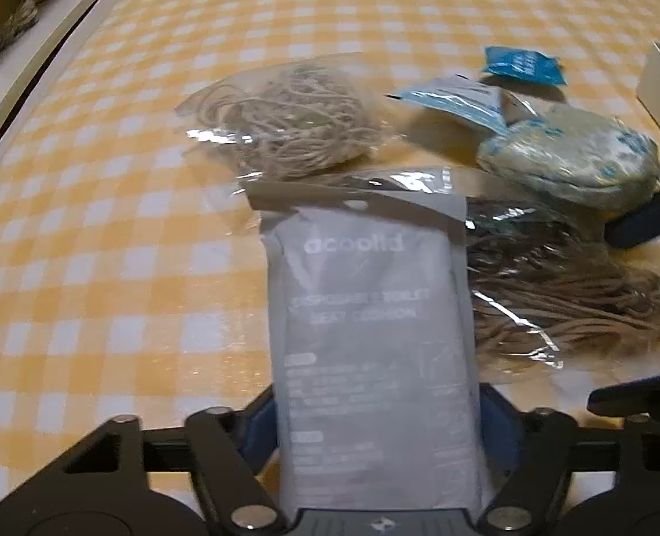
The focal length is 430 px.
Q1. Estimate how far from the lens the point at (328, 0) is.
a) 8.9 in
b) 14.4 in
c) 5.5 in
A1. b) 14.4 in

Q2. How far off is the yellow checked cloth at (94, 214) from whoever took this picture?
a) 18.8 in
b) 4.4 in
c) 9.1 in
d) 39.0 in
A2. c) 9.1 in

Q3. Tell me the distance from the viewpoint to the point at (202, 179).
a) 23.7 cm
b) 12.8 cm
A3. a) 23.7 cm

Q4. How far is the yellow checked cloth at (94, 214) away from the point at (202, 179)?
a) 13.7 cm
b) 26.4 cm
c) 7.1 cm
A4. c) 7.1 cm

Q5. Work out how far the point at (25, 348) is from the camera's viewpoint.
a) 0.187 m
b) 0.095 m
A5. a) 0.187 m

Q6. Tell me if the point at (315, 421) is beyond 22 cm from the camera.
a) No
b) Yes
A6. a) No

